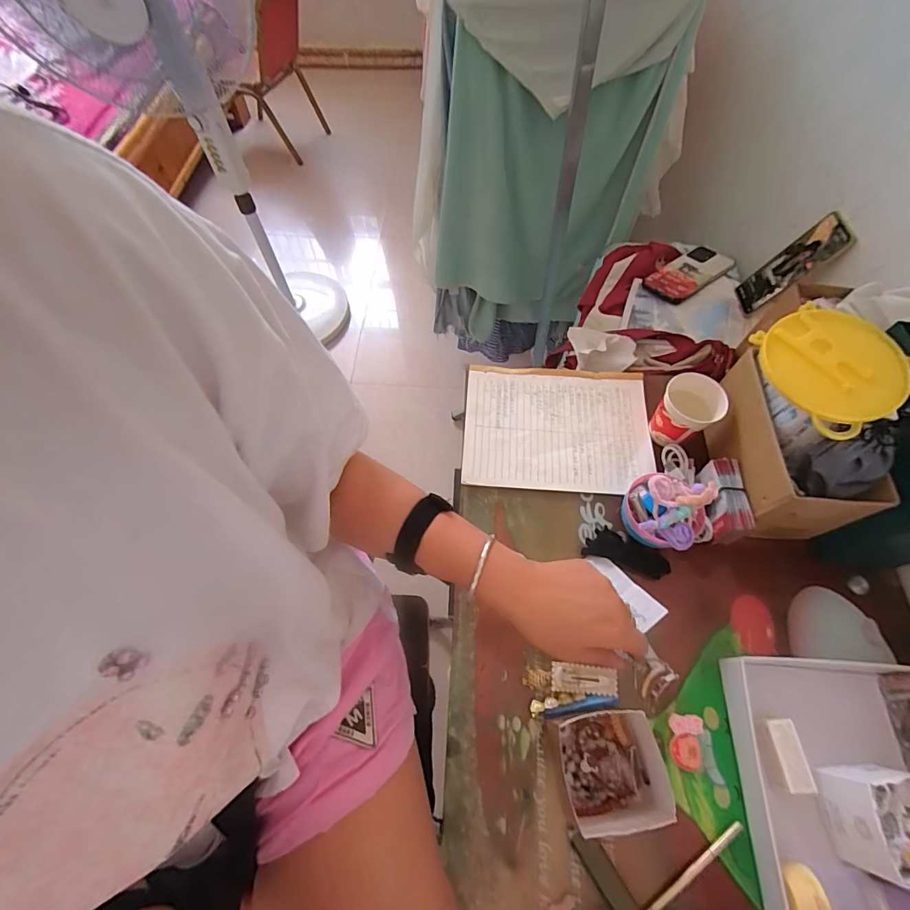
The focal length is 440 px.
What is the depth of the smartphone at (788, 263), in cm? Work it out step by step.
Edge pixels: (738, 302), (847, 225)
Actual size across the view ≈ 20.8 cm
Apparent size = sqrt((847 - 738)^2 + (302 - 225)^2) = 133 px
Depth = focal length * actual size / apparent size = 440 * 20.8 / 133 = 68.8 cm
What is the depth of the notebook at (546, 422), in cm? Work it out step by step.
Edge pixels: (462, 432), (652, 442)
Actual size across the view ≈ 26.5 cm
Apparent size = sqrt((652 - 462)^2 + (442 - 432)^2) = 190 px
Depth = focal length * actual size / apparent size = 440 * 26.5 / 190 = 61.4 cm
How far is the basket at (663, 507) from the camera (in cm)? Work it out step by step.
Edge pixels: (623, 497), (716, 497)
Actual size across the view ≈ 10.8 cm
Apparent size = 716 - 623 = 93 px
Depth = focal length * actual size / apparent size = 440 * 10.8 / 93 = 51.1 cm
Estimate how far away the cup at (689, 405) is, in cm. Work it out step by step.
Edge pixels: (654, 411), (727, 411)
Actual size across the view ≈ 9.6 cm
Apparent size = 727 - 654 = 73 px
Depth = focal length * actual size / apparent size = 440 * 9.6 / 73 = 57.9 cm
